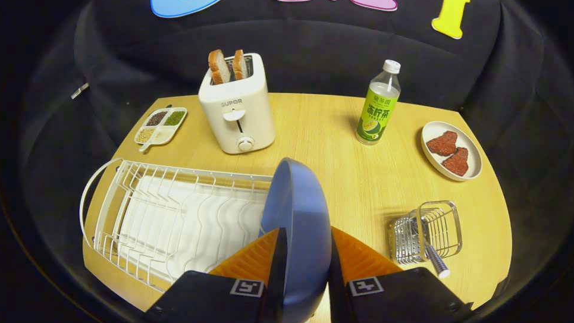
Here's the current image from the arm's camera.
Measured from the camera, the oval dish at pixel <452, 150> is 348 mm away.
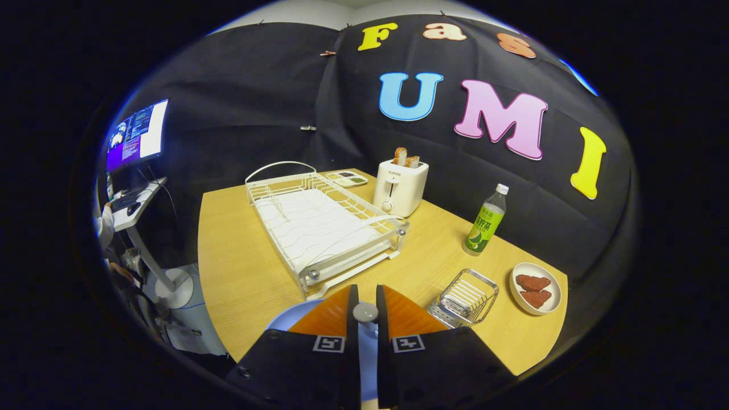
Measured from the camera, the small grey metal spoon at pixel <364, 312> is 94 mm away.
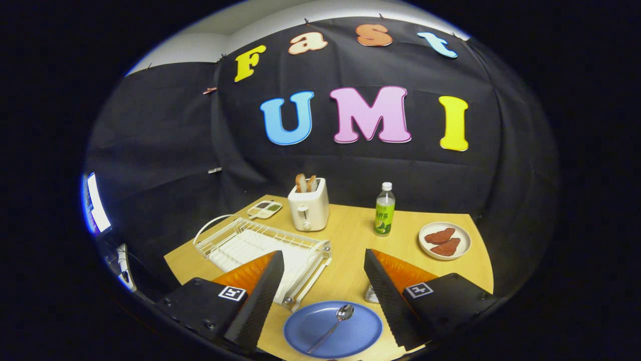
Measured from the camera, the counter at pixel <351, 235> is 539 mm away.
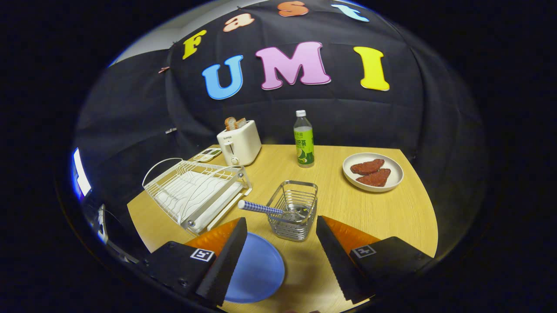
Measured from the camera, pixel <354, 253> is 62 mm away.
